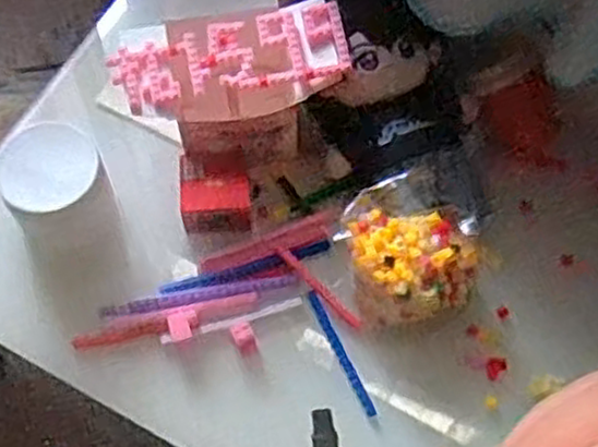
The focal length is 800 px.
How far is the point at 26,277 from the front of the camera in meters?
0.604

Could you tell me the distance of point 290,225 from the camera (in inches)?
24.78

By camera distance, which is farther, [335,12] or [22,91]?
[22,91]

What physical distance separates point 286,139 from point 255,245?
87 millimetres

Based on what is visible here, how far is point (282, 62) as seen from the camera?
582 mm

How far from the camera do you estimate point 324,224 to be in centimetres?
62.7

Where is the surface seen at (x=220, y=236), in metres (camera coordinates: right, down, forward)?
(-0.061, 0.010, 0.624)

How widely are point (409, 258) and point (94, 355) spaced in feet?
0.793

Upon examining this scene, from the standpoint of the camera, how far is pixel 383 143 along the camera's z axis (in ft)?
2.001

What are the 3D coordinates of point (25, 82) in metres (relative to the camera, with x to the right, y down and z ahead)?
(-0.290, -0.150, 0.832)

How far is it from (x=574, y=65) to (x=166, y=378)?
0.375 metres

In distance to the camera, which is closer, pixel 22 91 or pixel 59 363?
pixel 59 363

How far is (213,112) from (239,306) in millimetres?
169

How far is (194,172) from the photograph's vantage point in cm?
60.6

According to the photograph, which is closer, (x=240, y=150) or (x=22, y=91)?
(x=240, y=150)

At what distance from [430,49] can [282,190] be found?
156 mm

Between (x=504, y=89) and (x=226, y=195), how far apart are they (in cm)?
22.7

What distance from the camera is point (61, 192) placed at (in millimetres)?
575

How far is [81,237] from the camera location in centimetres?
58.3

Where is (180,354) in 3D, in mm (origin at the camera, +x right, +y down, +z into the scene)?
(-88, 98, 595)

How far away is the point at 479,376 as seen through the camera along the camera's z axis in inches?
23.21
